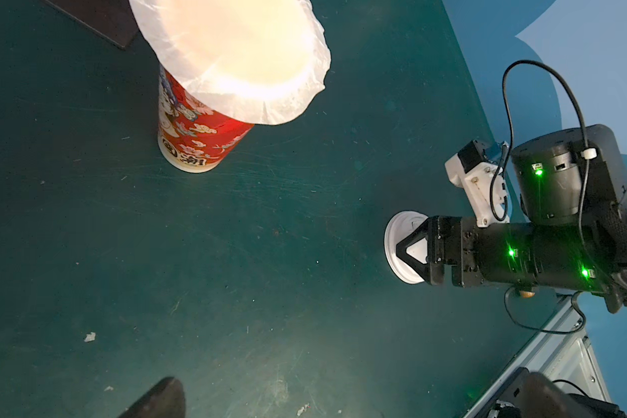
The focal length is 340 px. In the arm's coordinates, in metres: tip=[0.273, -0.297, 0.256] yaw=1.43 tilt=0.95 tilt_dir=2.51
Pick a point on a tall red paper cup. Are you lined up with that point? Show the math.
Tall red paper cup: pixel (196, 134)
Going straight down, the gripper lands at: (195, 332)
Error right in the image ~ -0.033 m
Error up in the image ~ 0.125 m
Image right, in the arm's axes = (cos(yaw), sin(yaw)) = (cos(1.43), sin(1.43)) = (0.140, 0.990)
Image up, in the arm's axes = (-sin(yaw), cos(yaw)) = (-0.990, 0.140)
Move = error right * image right + error up * image up = -0.033 * (0.140, 0.990) + 0.125 * (-0.990, 0.140) = (-0.128, -0.015) m
Target = tip + move = (0.273, -0.297) + (-0.128, -0.015) = (0.145, -0.312) m
Distance to move = sqrt((-0.128)**2 + (-0.015)**2) = 0.129 m
Lined up (within 0.02 m)? 0.129 >= 0.02, so no
